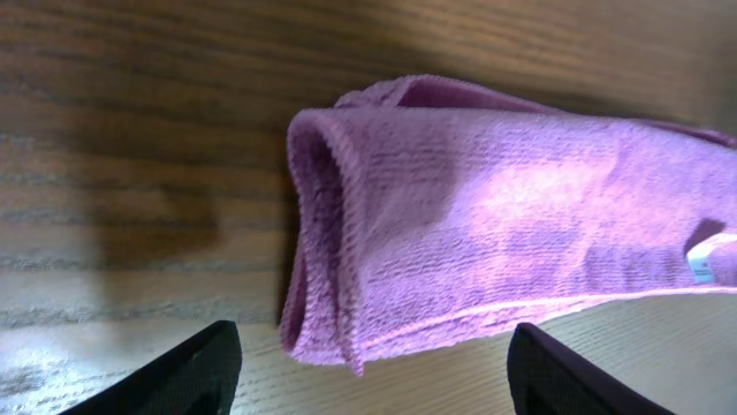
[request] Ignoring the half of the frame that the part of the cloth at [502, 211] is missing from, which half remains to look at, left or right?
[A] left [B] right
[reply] B
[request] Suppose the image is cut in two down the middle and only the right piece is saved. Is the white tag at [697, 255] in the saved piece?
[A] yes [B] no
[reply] A
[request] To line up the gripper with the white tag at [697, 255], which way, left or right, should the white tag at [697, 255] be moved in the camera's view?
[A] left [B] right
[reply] A
